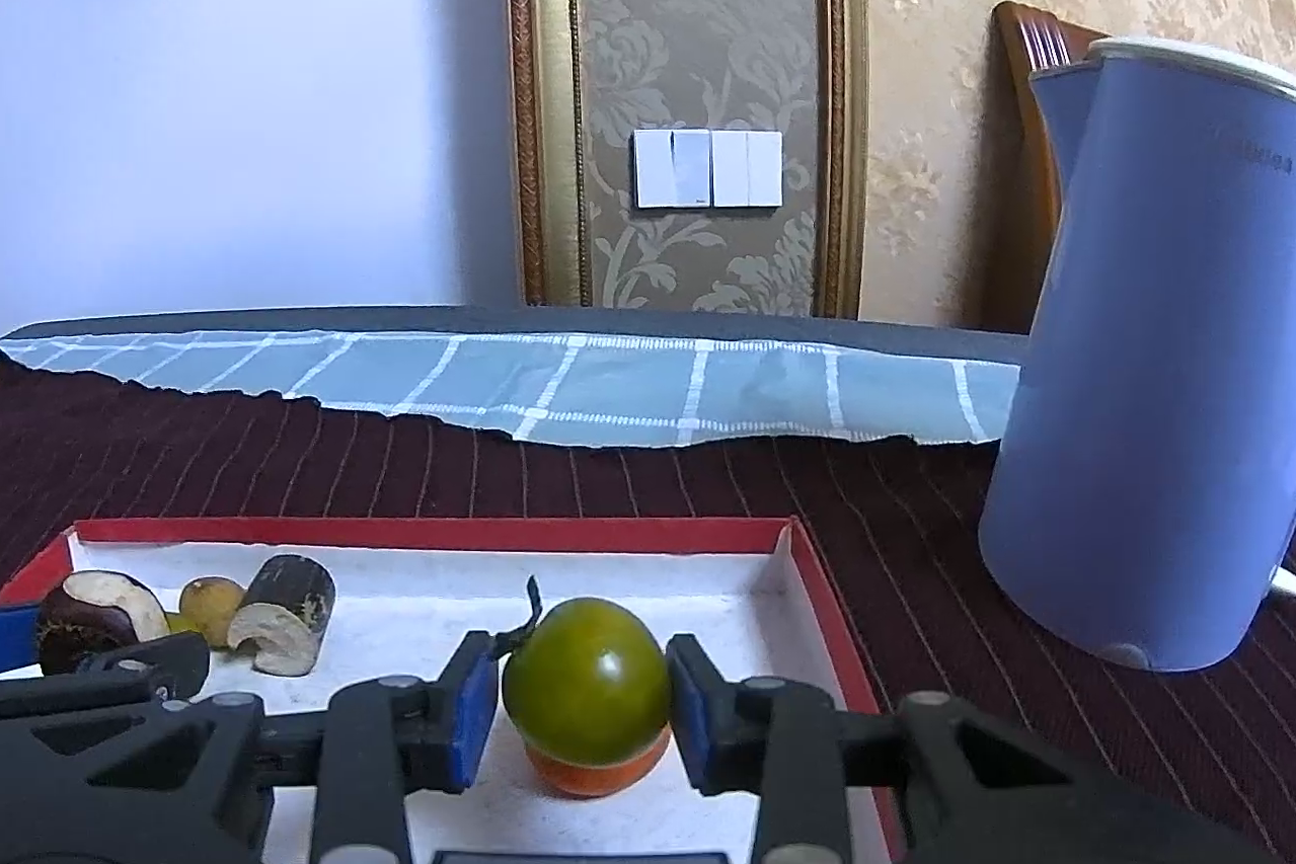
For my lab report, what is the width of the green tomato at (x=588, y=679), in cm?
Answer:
2.9
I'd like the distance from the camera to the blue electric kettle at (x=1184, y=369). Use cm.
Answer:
19.4
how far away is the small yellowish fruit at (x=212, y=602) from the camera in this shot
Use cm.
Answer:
25.0
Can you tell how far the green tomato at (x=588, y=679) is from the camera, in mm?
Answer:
121
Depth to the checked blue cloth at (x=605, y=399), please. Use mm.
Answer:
458
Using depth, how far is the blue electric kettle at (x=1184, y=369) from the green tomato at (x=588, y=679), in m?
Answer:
0.224
